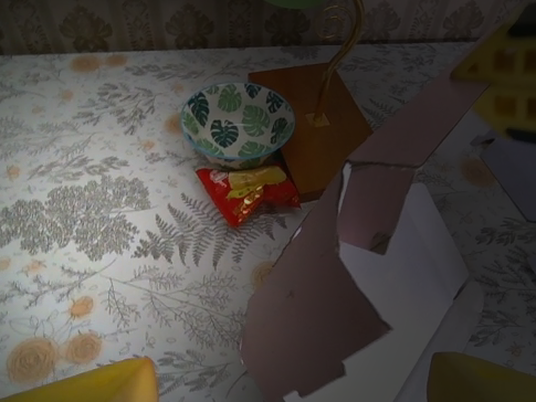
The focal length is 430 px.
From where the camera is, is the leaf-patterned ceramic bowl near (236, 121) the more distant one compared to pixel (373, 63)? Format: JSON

{"estimate": false}

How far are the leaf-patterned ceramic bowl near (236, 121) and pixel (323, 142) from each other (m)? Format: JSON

{"estimate_m": 0.107}

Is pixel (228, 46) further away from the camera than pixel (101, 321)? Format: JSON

{"estimate": true}

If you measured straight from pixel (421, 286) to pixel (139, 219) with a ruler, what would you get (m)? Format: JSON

{"estimate_m": 0.288}

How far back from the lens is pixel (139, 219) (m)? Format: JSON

{"estimate_m": 0.452}

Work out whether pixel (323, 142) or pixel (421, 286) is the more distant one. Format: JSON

{"estimate": "pixel (323, 142)"}

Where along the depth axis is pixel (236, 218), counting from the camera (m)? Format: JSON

{"estimate_m": 0.430}

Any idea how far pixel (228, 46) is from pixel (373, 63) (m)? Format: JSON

{"estimate_m": 0.219}

